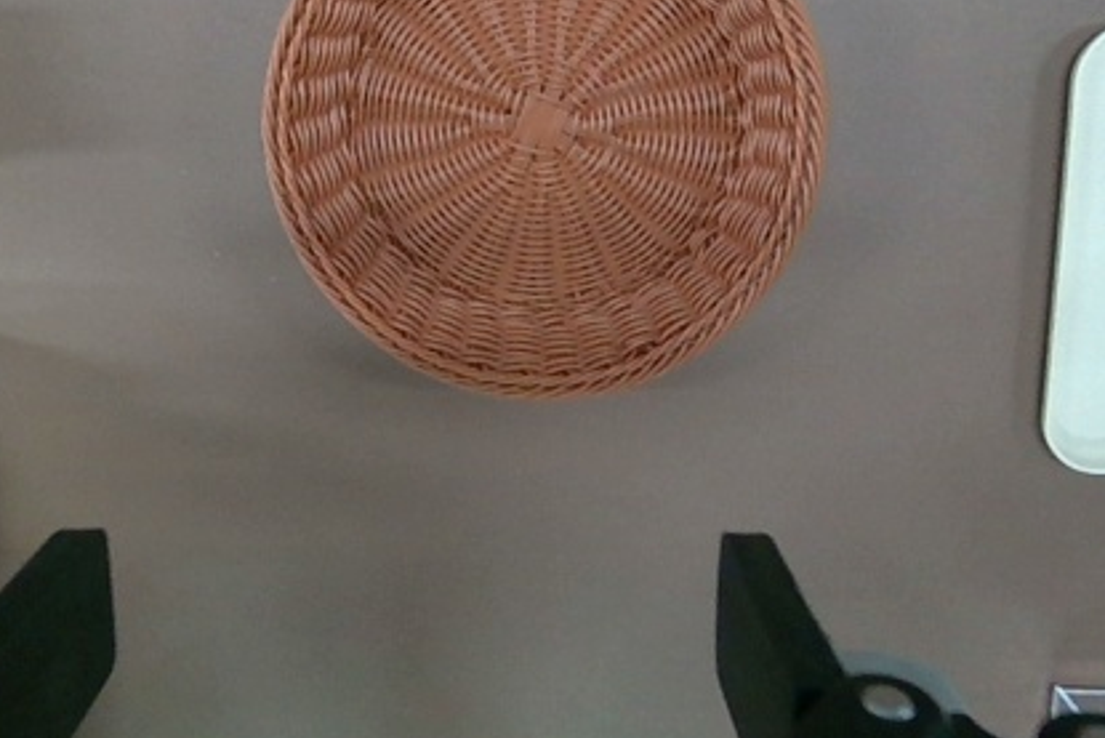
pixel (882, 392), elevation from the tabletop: 0 inches.
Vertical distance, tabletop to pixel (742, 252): 2 inches.
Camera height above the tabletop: 23 inches.
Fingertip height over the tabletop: 17 inches.
